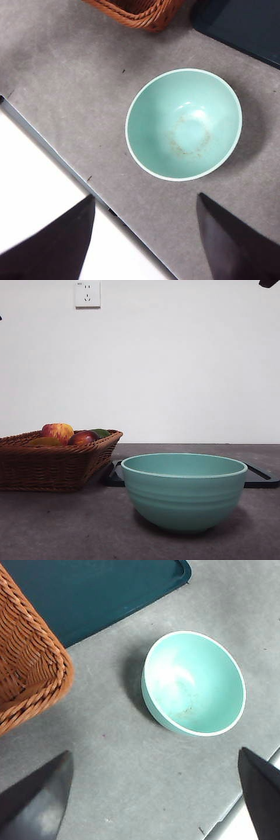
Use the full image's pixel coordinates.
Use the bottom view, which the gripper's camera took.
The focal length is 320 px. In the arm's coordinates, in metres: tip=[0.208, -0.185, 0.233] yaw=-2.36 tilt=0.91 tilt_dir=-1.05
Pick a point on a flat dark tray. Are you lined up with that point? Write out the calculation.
Flat dark tray: pixel (87, 570)
Going straight down, the gripper lands at: (85, 819)
Offset right in the image ≈ -0.032 m
Offset up in the image ≈ 0.288 m
Image right, in the arm's axes = (cos(yaw), sin(yaw)) = (cos(-2.36), sin(-2.36)) = (-0.710, -0.704)
Image up, in the arm's axes = (-sin(yaw), cos(yaw)) = (0.704, -0.710)
Move = offset right × image right + offset up × image up = -0.032 × (-0.710, -0.704) + 0.288 × (0.704, -0.710) = (0.225, -0.182) m
Target = tip + move = (0.208, -0.185) + (0.225, -0.182) = (0.433, -0.367) m
Distance to move = √(0.225² + (-0.182)²) = 0.289 m
Lined up (within 0.02 m)? 0.289 ≥ 0.02, so no
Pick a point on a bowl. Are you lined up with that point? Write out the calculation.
Bowl: pixel (193, 683)
Going straight down, the gripper lands at: (85, 819)
Offset right in the image ≈ 0.115 m
Offset up in the image ≈ 0.160 m
Image right, in the arm's axes = (cos(yaw), sin(yaw)) = (cos(-2.36), sin(-2.36)) = (-0.710, -0.704)
Image up, in the arm's axes = (-sin(yaw), cos(yaw)) = (0.704, -0.710)
Move = offset right × image right + offset up × image up = 0.115 × (-0.710, -0.704) + 0.160 × (0.704, -0.710) = (0.031, -0.195) m
Target = tip + move = (0.208, -0.185) + (0.031, -0.195) = (0.239, -0.380) m
Distance to move = √(0.031² + (-0.195)²) = 0.197 m
Lined up (within 0.02 m)? 0.197 ≥ 0.02, so no
